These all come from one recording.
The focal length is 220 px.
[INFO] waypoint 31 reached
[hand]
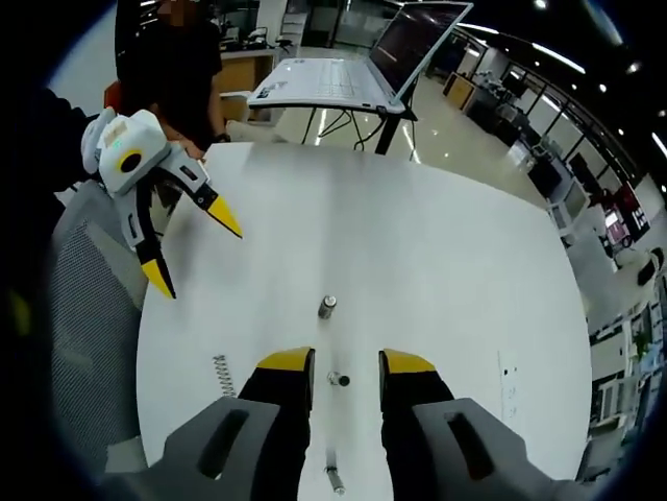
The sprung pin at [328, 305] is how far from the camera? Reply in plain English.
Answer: I'd say 22.0cm.
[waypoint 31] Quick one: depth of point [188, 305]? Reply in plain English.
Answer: I'd say 23.4cm.
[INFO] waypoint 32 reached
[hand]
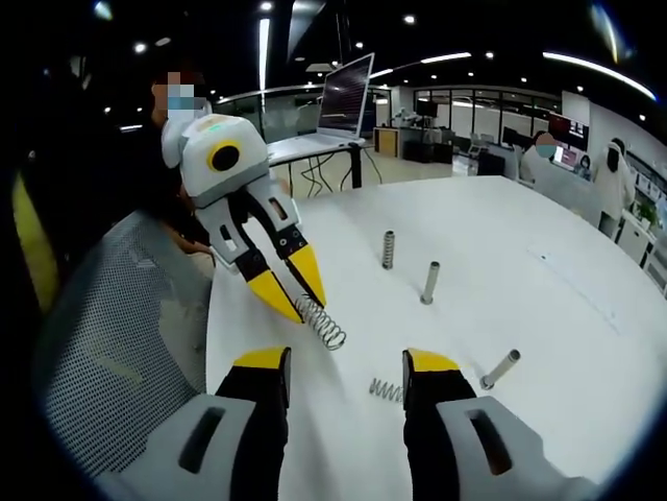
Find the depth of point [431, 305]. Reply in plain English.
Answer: It's 25.5cm away.
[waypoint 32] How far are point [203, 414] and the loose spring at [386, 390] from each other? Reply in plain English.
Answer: 16.5cm
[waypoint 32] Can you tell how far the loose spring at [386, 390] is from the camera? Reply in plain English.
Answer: The depth is 17.0cm.
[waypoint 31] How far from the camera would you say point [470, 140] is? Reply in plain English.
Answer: 260.0cm or so.
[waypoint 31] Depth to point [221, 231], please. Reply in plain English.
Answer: The camera is 29.6cm from point [221, 231].
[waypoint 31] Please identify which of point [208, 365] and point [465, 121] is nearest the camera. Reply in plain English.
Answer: I'd say point [208, 365].
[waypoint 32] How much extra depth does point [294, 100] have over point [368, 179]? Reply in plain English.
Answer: The gap is 147.0cm.
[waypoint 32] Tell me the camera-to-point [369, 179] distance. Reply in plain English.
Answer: It's 331.5cm away.
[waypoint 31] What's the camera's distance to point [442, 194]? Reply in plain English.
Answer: I'd say 44.4cm.
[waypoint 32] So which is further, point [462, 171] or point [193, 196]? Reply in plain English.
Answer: That's point [462, 171].
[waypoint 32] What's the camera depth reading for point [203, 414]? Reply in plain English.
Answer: About 4.7cm from the camera.
